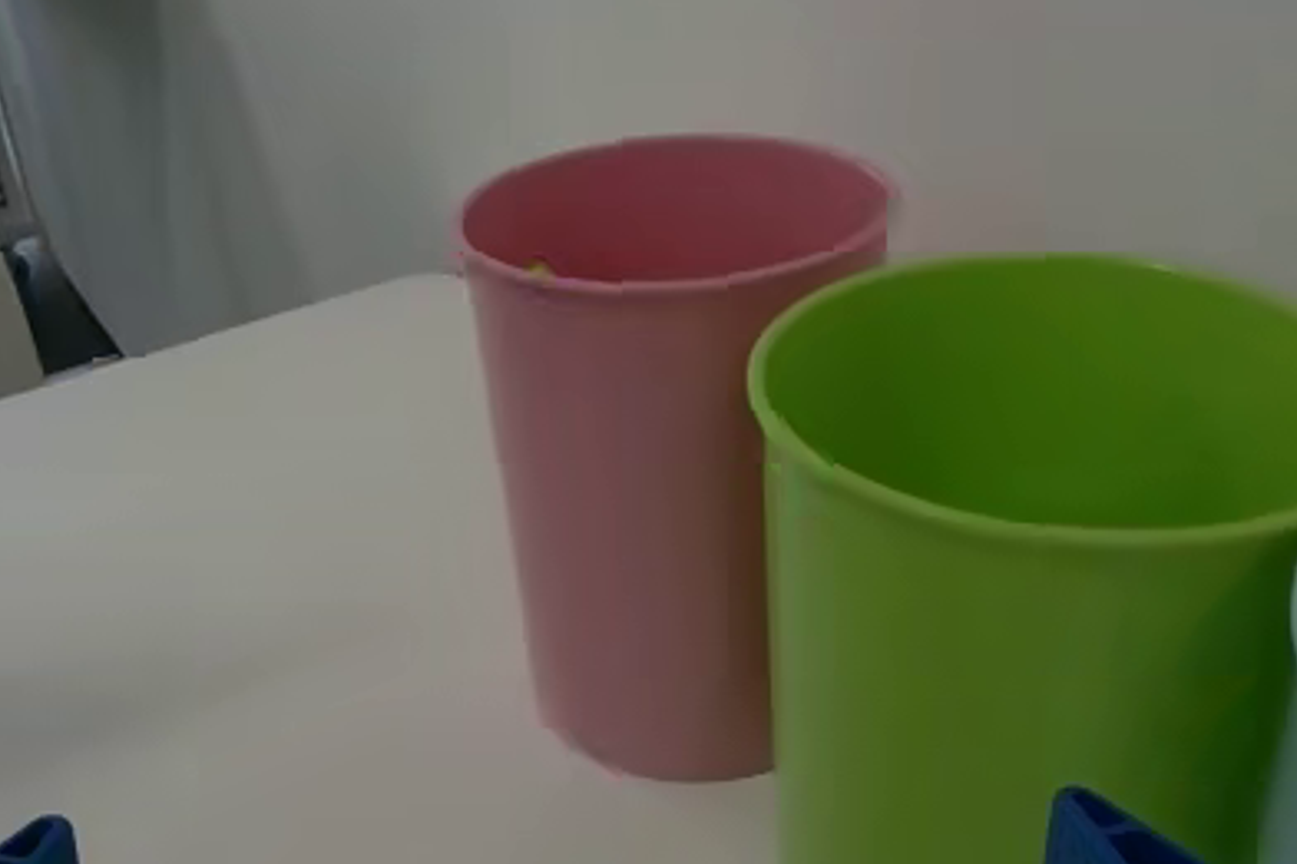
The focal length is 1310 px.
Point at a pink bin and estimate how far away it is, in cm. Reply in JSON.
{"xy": [646, 468], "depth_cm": 45.6}
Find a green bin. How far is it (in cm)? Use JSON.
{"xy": [1050, 729], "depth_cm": 30.9}
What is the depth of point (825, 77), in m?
0.610
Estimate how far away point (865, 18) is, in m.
0.575
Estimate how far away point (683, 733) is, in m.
0.522
